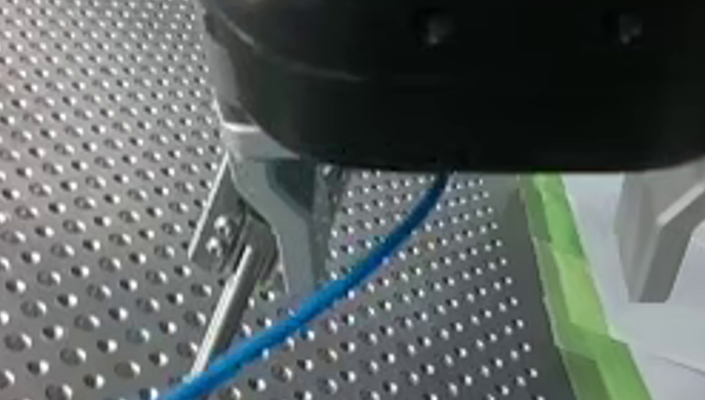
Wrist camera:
> Which of the two, the spot at pixel <184, 144> or the spot at pixel <84, 18>, is further from the camera?
The spot at pixel <84, 18>.
> What depth does the camera see the spot at pixel <47, 238> at, in inches?
15.1 inches.
> How distant is the spot at pixel <84, 18> from the spot at pixel <72, 7>, in inches?
0.6 inches.
> distance camera the spot at pixel <366, 372>
In inches, please.
15.4 inches.
> How far does the spot at pixel <49, 7> lie from the point of view of this shot, in inches?
22.7 inches.
> How far into the scene is the spot at pixel <72, 7>, counting from the camera, in inches?
23.2 inches.
> Estimate the real-world distance between the spot at pixel <49, 7> and the spot at pixel <184, 144>. In inches, please.
6.2 inches.
> Looking at this photo, what's the depth of the spot at pixel <127, 301>, in inches?
14.5 inches.
